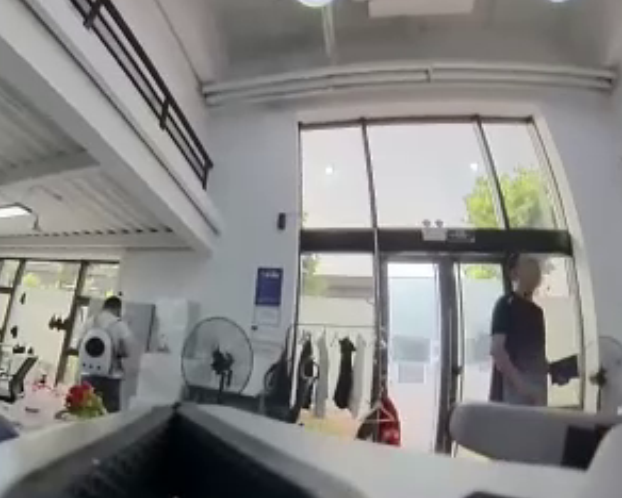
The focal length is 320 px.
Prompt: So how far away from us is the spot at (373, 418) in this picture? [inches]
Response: 101.1 in

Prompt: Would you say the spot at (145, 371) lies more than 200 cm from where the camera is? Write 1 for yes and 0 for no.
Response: 1

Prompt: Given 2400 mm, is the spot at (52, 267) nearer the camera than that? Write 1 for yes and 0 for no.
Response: 0

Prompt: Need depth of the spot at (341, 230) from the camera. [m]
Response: 4.114 m

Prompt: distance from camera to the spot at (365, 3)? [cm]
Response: 402.8 cm

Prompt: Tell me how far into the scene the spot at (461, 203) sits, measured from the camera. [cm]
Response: 431.3 cm

